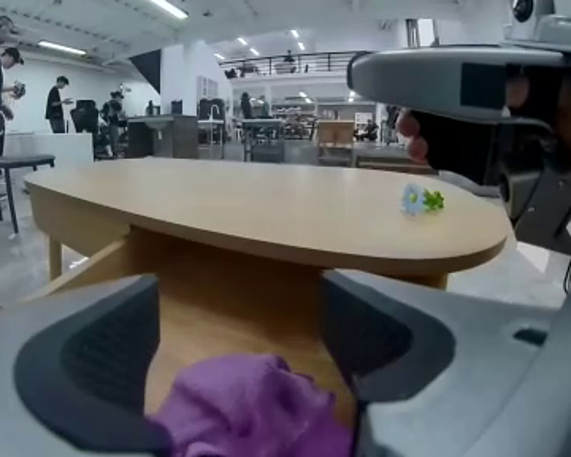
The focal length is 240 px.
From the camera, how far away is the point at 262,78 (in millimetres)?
4283

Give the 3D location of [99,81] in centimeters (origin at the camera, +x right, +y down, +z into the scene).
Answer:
(-409.7, -304.5, 358.9)

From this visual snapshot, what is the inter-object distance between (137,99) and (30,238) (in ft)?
16.158

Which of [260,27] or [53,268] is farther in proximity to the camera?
[260,27]

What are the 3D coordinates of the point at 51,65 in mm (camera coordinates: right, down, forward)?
(-4624, -2944, 2598)

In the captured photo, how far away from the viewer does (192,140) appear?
254.2 centimetres

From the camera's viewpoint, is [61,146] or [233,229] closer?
[233,229]

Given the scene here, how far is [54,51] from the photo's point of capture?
8.265 feet

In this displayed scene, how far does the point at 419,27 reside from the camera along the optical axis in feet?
13.885

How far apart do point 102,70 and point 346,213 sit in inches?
243.85

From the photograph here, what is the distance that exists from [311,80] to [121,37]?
14.398 ft

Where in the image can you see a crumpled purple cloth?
[246,440]

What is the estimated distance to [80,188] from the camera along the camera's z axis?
31.0cm

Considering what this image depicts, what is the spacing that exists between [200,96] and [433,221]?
4934 mm

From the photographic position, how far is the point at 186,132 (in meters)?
2.410

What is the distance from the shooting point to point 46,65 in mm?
2509

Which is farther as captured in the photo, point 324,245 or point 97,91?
point 97,91

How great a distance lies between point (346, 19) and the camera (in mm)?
3150
